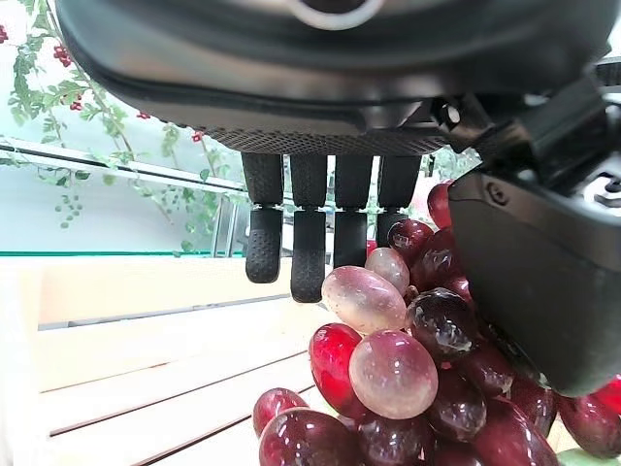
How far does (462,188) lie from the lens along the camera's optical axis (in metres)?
0.076

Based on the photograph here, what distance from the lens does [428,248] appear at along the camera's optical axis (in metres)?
0.108

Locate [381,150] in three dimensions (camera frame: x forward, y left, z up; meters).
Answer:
(0.090, -0.017, 0.028)

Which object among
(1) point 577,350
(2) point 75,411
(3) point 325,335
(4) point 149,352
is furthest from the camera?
(4) point 149,352

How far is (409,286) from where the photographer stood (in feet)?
0.349

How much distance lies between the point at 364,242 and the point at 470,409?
0.258ft

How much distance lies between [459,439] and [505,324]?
3.1 centimetres

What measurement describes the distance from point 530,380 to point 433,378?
3.3 centimetres

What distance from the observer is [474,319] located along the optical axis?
0.081 metres

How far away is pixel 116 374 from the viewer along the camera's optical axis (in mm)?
303

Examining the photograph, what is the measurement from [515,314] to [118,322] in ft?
1.169

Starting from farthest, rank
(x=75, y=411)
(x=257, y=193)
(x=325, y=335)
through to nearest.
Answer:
(x=75, y=411) → (x=257, y=193) → (x=325, y=335)

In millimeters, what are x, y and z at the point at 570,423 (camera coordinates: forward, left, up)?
(89, -74, -55)

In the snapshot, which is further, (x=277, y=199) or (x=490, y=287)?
(x=277, y=199)

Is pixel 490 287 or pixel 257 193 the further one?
pixel 257 193

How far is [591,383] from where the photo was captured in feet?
0.222

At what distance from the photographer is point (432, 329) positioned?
75 millimetres

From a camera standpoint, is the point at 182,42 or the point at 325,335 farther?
the point at 325,335

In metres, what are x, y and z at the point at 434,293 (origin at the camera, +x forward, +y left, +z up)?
(0.084, -0.031, -0.014)

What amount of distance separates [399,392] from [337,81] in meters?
0.064

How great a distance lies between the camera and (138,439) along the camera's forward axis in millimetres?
231

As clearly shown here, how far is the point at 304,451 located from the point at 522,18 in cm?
8.8

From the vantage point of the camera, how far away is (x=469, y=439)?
72 millimetres
